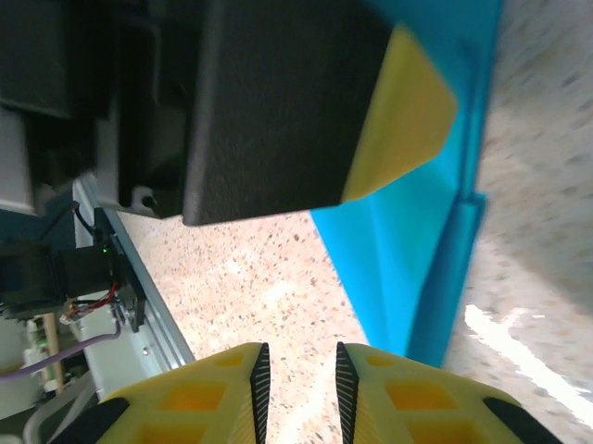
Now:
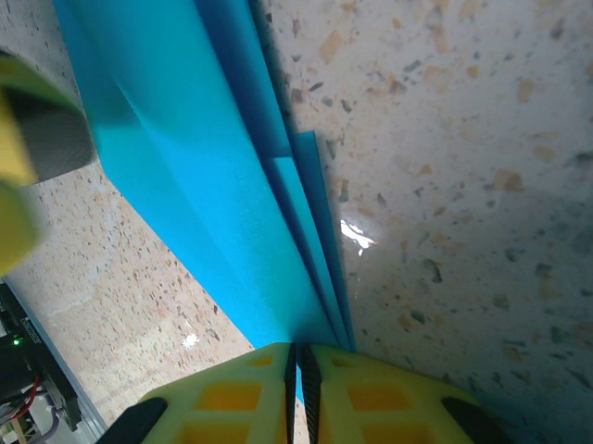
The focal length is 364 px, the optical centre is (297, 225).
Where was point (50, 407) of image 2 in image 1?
[115, 319]
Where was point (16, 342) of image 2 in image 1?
[104, 251]
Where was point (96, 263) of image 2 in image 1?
hidden
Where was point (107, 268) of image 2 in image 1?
hidden
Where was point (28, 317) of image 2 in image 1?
[116, 234]
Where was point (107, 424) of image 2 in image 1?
[171, 314]
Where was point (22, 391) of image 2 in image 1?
[101, 294]
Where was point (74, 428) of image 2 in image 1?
[136, 330]
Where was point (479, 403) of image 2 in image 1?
on the gripper
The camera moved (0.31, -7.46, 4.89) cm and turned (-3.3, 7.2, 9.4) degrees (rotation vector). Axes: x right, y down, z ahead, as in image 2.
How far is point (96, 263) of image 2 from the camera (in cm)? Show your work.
Match in image 1: hidden, so can't triangulate
Depth by eye ≈ 18.6 cm
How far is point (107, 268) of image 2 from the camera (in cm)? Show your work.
Match in image 1: hidden, so can't triangulate
Depth by eye ≈ 17.8 cm
